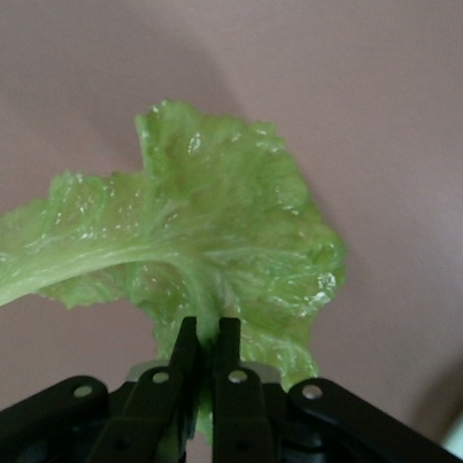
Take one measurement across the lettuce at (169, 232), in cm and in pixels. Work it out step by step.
Real span ≈ 11.9 cm
Edge pixels: (21, 206), (341, 263)
Span in the image = √((341 - 21)² + (263 - 206)²) = 325 px
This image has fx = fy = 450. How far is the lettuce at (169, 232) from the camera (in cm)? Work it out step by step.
Depth = focal length · real span / span in the image = 450 · 11.9 / 325 = 16.5 cm
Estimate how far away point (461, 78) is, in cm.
25.2
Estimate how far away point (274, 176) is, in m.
0.16
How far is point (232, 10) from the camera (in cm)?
25.7
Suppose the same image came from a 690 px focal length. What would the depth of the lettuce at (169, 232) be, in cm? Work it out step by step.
Depth = focal length · real span / span in the image = 690 · 11.9 / 325 = 25.3 cm
